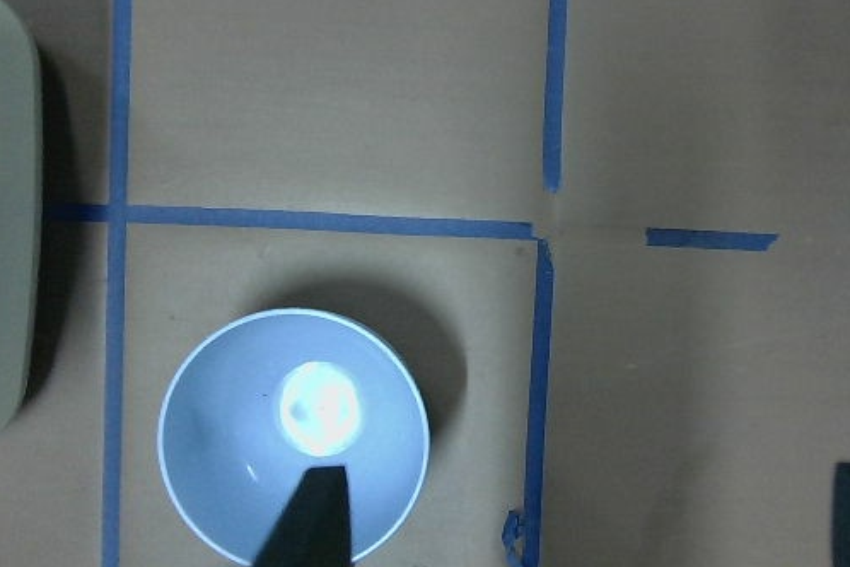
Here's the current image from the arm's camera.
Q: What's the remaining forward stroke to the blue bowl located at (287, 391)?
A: 11.1 in
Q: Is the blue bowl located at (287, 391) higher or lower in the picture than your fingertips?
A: Higher
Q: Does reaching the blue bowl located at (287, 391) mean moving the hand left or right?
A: Left
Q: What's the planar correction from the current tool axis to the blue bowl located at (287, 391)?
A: 6.0 in to the left, then 3.5 in down
